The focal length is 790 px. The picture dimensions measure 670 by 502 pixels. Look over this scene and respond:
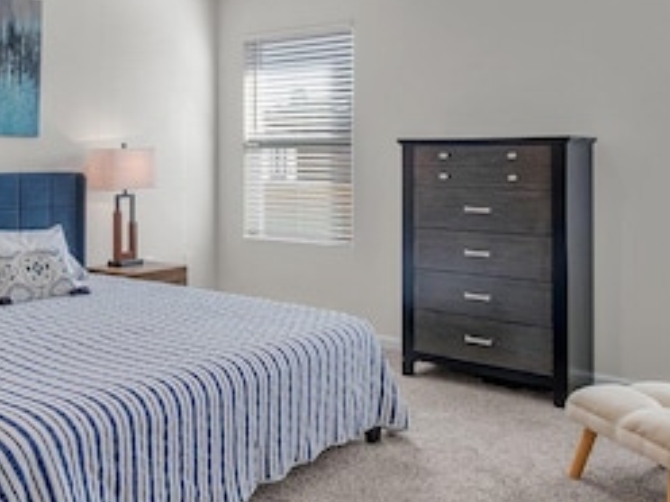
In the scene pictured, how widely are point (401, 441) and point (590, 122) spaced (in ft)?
6.83

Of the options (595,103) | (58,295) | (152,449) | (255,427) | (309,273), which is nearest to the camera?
(152,449)

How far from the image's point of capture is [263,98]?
580 centimetres

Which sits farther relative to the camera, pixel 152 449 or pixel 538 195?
pixel 538 195

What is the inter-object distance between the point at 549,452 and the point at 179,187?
3.11 metres

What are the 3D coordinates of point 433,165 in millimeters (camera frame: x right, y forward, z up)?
(526, 4706, 504)

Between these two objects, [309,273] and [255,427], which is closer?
[255,427]

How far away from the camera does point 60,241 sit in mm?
4188

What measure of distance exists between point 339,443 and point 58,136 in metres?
2.64

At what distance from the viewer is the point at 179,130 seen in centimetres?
565

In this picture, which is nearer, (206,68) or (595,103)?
(595,103)

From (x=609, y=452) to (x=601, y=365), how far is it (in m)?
1.07

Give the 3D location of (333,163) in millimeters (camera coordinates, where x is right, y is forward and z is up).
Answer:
(-43, 5571, 623)

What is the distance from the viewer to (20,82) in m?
4.43

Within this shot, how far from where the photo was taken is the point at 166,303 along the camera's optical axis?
12.5ft

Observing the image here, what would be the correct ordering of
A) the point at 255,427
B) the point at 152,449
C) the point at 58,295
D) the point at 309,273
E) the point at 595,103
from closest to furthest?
the point at 152,449 < the point at 255,427 < the point at 58,295 < the point at 595,103 < the point at 309,273

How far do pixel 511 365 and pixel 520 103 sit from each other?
4.89ft

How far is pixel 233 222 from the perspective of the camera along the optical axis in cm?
599

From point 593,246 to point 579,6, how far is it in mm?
1319

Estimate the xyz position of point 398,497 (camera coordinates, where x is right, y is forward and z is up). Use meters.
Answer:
(0.20, 3.15, -0.90)

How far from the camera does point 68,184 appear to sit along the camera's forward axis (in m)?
4.68

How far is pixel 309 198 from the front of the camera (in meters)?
5.69

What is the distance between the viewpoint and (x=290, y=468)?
3152 mm
